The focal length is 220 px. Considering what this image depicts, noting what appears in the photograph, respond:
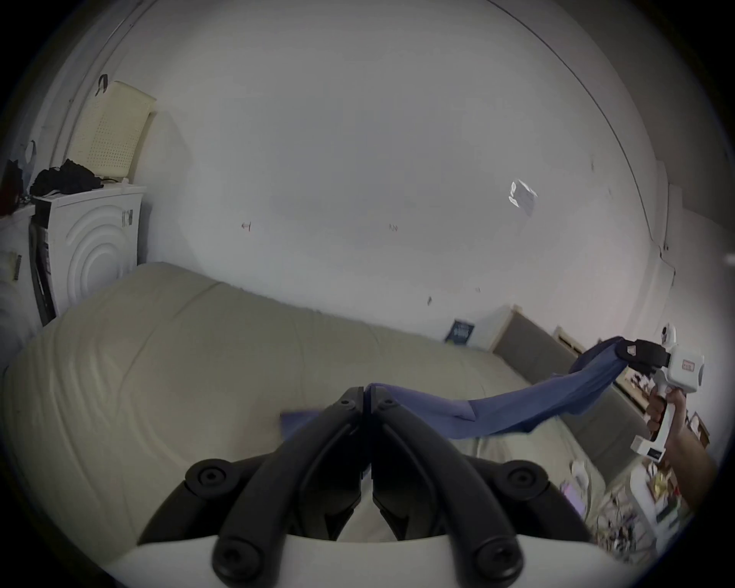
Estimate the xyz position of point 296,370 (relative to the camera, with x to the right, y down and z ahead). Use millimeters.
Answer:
(-201, 213, 570)

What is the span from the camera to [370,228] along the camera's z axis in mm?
946

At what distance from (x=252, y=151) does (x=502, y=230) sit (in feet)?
4.352

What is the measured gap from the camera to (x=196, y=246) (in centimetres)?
83.8

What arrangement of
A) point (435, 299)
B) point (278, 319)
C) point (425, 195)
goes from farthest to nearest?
point (435, 299) → point (425, 195) → point (278, 319)

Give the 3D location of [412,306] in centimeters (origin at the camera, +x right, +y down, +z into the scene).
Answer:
(23.2, 5.8, 111.3)

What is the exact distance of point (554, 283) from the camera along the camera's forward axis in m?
1.235

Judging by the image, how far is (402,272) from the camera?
1.041m

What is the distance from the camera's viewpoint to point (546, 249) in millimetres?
1124

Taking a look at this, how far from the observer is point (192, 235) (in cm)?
81.6

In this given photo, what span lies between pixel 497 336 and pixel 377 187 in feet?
3.782

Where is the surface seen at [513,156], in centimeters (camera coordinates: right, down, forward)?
(82.7, -78.9, 89.0)

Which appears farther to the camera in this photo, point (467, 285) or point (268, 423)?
point (467, 285)

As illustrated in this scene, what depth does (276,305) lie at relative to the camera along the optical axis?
2.846ft

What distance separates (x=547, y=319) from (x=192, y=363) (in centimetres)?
209.6

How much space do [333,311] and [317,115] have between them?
3.051ft

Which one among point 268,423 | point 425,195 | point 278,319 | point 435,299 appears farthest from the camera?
point 435,299

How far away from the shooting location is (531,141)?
858 mm

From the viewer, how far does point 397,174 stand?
2.872ft

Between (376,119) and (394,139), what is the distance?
4.84 inches

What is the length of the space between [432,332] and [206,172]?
1.444 m

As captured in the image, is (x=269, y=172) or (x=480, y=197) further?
(x=480, y=197)

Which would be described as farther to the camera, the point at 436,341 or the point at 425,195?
the point at 436,341
